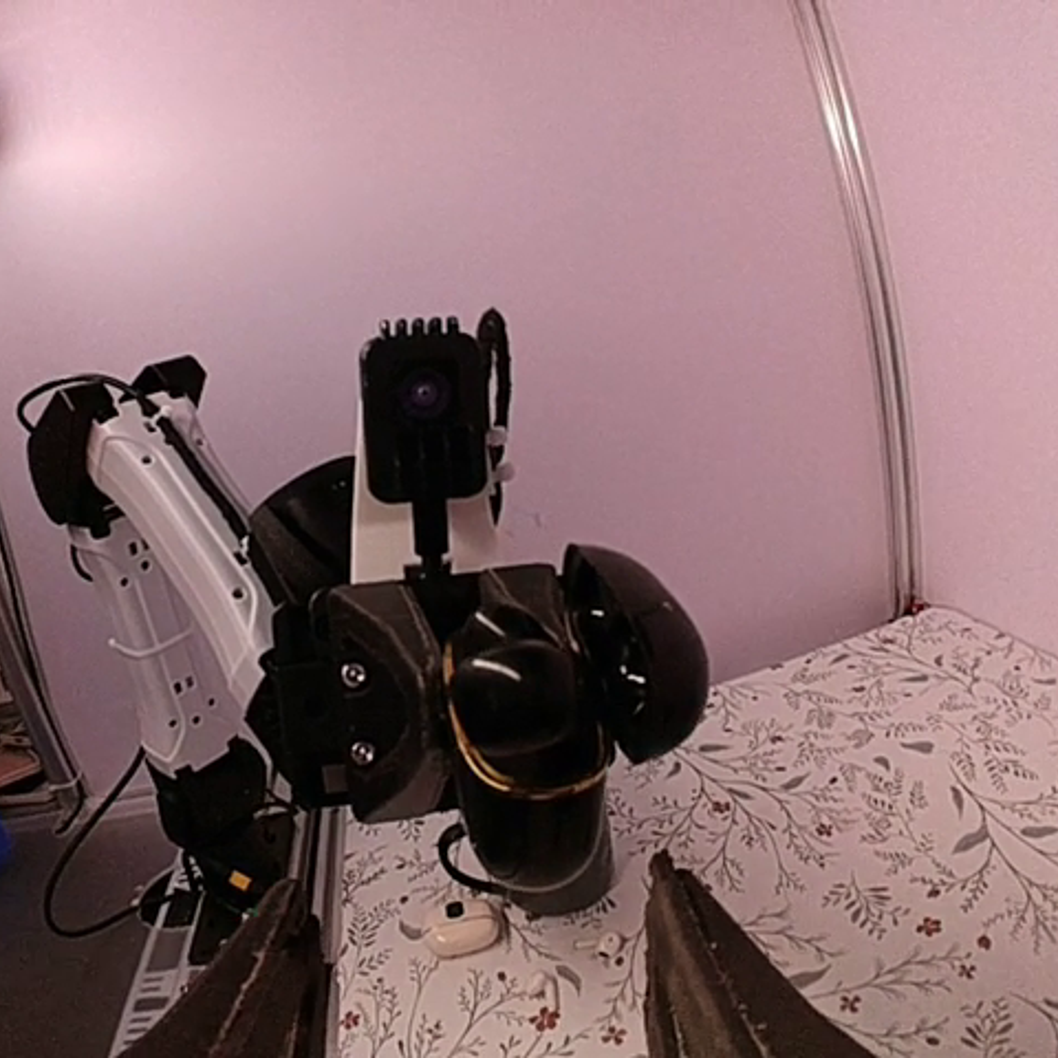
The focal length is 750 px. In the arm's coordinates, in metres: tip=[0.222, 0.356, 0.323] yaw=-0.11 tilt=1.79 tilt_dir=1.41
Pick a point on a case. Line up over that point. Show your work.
Case: at (525, 761)
Spot straight below the gripper: below the picture
Offset right in the picture ~ 0.010 m
Offset up in the picture ~ 0.011 m
Picture right, in the arm's axes = (cos(yaw), sin(yaw)) = (cos(-0.11), sin(-0.11)) = (0.994, -0.110)
Picture up, in the arm's axes = (-sin(yaw), cos(yaw)) = (0.110, 0.994)
Move = offset right * picture right + offset up * picture up = 0.010 * (0.994, -0.110) + 0.011 * (0.110, 0.994) = (0.011, 0.010) m
New position = tip + move = (0.222, 0.356) + (0.011, 0.010) = (0.233, 0.366) m
Distance to move = sqrt(0.011**2 + 0.010**2) = 0.015 m
Lined up already (within 0.02 m)? 0.015 < 0.02, so yes
